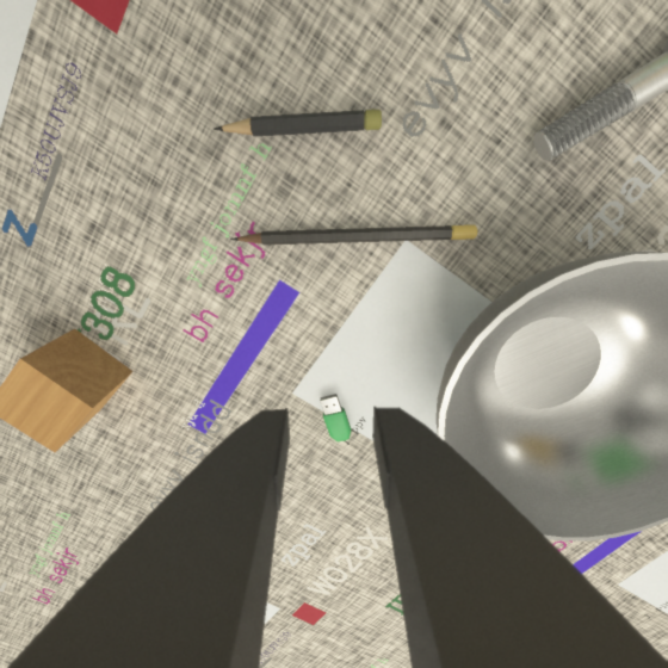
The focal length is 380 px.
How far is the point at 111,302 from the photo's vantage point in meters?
0.242

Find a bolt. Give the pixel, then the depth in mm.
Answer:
(604,109), 178 mm

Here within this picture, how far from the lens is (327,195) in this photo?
214mm

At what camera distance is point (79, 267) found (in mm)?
234

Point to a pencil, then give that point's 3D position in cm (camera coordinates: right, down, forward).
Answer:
(362, 235), at (1.6, -5.6, 21.4)

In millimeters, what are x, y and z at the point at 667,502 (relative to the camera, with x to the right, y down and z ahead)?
(189, 96, 215)

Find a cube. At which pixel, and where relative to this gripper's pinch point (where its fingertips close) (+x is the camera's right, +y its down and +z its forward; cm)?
[60,388], offset (-15.4, 0.2, 9.2)

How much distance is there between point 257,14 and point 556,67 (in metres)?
0.149

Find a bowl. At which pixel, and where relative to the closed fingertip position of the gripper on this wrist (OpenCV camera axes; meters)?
[569,396], offset (0.158, 0.013, 0.131)

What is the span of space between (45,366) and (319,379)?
0.525ft

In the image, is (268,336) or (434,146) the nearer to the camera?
(434,146)

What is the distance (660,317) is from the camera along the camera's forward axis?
21.4cm

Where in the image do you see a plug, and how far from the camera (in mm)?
(335, 418), 261 mm

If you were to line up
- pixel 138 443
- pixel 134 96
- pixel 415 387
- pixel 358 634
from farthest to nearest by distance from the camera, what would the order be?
pixel 358 634, pixel 138 443, pixel 415 387, pixel 134 96

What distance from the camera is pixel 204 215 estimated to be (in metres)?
0.220

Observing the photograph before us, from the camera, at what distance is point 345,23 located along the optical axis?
18.4 cm

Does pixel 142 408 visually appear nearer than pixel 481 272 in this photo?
No

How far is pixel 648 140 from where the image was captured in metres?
0.199

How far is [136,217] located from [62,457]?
200 millimetres

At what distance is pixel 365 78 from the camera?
0.192 meters

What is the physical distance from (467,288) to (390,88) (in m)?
0.117

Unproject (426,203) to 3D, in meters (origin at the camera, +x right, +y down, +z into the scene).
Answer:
(0.052, -0.074, 0.214)
